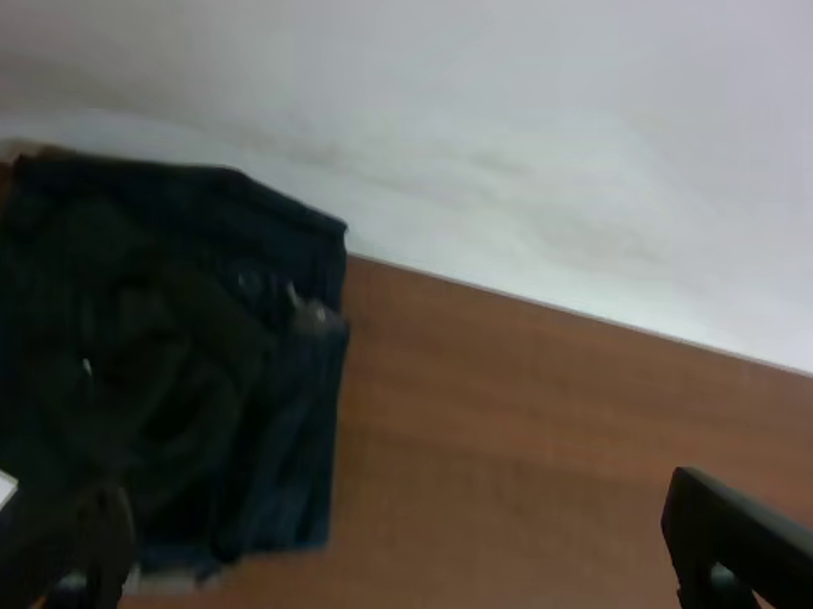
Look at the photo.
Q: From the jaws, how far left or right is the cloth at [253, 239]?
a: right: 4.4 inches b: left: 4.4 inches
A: b
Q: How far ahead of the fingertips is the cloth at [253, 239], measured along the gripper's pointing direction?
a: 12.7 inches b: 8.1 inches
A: a
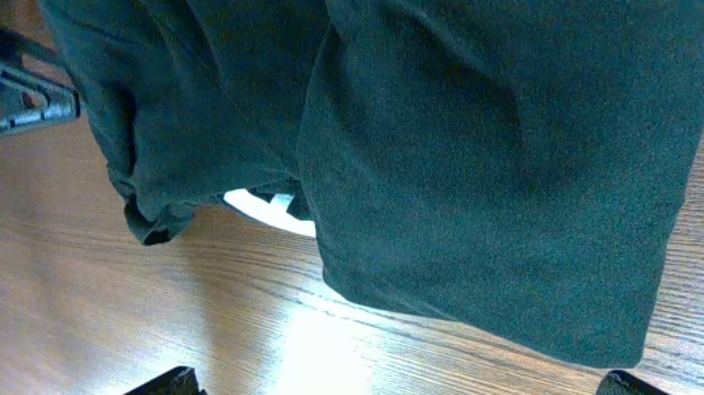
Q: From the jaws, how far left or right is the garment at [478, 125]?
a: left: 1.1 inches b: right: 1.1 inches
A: b
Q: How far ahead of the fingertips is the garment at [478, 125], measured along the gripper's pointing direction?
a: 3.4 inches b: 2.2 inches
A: a
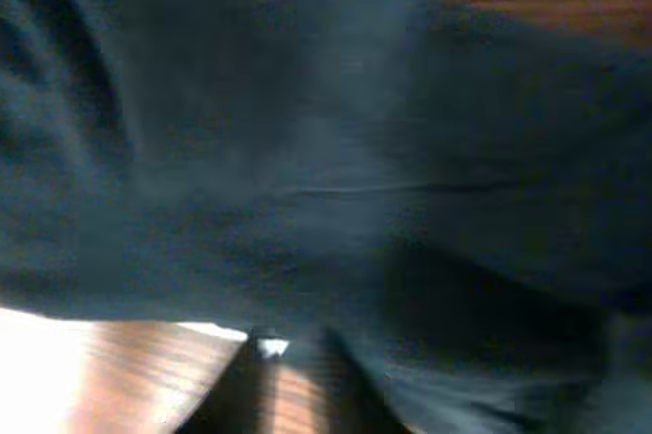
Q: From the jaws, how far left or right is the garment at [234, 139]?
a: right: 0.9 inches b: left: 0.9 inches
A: b
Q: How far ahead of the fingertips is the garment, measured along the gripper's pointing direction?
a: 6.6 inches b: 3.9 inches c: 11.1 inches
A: b
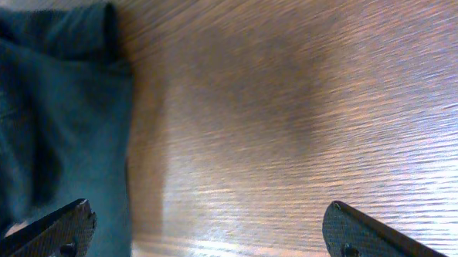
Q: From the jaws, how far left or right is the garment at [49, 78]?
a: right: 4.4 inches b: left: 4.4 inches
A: b
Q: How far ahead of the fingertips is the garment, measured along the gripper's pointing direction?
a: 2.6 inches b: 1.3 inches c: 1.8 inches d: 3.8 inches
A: d
